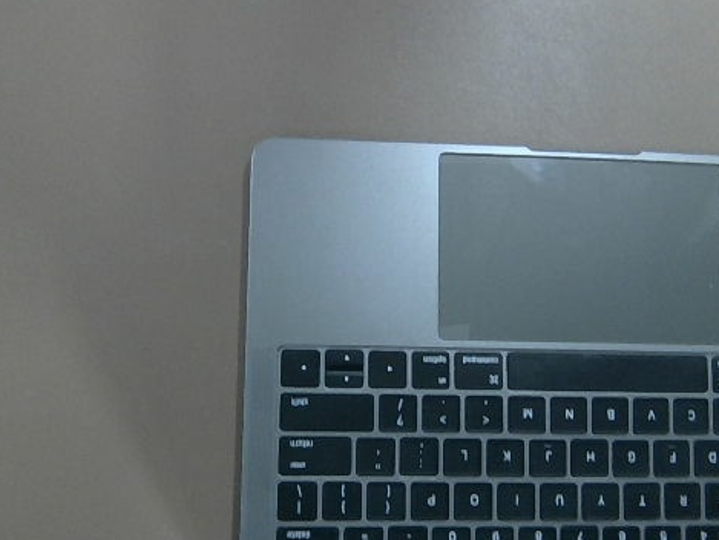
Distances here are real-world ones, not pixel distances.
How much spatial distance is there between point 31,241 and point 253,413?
0.124m

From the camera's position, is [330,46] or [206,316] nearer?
[206,316]

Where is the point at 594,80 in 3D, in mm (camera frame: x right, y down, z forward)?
(114, -92, 349)

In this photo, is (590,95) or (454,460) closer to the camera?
(454,460)

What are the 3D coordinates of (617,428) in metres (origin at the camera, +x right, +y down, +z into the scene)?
(0.115, 0.071, 0.317)

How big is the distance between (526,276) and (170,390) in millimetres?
167

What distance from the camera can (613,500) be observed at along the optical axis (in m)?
0.314

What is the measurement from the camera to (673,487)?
31.6cm

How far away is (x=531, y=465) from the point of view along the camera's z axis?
31.2 cm

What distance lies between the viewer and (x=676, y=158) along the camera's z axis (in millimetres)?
338

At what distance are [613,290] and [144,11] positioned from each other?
25.2 cm

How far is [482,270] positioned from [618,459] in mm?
104

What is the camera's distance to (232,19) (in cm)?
33.7

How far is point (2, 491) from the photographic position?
30.2 centimetres

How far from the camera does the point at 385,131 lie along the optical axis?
33.6 centimetres

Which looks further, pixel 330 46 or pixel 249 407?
pixel 330 46

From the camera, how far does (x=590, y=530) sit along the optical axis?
0.311 metres

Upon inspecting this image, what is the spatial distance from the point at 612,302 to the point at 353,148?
0.452 feet

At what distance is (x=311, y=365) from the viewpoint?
311mm

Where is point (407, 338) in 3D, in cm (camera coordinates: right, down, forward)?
(2.1, 3.0, 31.6)

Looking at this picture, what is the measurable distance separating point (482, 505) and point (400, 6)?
234 millimetres
